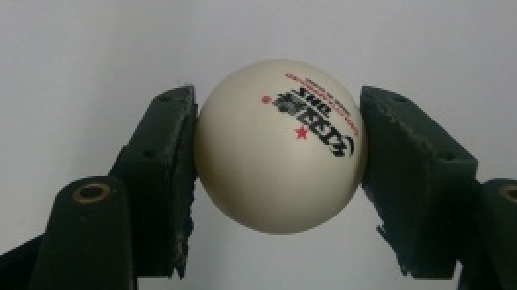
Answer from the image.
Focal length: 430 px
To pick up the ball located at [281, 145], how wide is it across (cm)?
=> 3.2 centimeters
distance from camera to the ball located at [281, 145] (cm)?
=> 7.2 centimeters
